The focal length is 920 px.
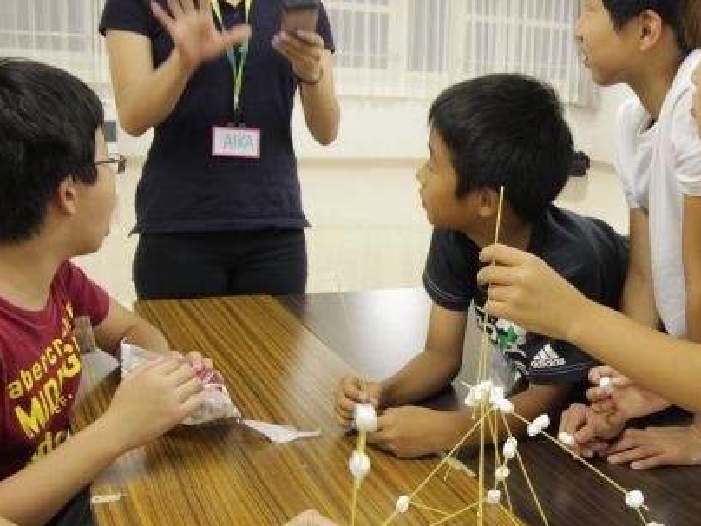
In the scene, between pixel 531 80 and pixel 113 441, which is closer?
pixel 113 441

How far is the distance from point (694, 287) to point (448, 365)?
51cm

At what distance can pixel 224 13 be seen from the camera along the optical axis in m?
2.59

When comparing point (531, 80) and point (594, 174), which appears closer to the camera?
point (531, 80)

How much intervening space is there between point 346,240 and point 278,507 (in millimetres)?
6200

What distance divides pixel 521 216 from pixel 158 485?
81 cm

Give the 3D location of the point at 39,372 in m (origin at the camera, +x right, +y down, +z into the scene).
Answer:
(-0.50, 0.18, 1.62)

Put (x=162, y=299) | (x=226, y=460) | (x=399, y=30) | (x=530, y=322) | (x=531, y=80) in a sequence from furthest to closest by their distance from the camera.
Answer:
(x=399, y=30)
(x=162, y=299)
(x=531, y=80)
(x=226, y=460)
(x=530, y=322)

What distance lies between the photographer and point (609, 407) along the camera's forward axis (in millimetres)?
1469

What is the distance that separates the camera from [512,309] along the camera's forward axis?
123 centimetres

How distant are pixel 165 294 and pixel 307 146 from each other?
9.32 meters

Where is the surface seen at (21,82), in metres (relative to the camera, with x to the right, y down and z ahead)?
(-0.52, -0.29, 1.63)

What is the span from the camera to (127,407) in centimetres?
146

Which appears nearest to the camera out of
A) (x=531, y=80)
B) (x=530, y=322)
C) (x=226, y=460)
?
(x=530, y=322)

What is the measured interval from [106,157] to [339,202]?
7523 mm

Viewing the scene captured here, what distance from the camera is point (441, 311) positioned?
184 cm

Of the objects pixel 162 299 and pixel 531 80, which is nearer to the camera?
pixel 531 80

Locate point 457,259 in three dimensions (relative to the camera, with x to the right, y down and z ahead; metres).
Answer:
(0.22, -0.01, 1.87)

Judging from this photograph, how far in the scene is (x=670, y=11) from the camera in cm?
169

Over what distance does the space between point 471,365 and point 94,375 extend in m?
0.75

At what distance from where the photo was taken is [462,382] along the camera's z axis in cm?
185

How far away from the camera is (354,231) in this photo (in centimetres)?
784

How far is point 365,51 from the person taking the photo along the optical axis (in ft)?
39.2
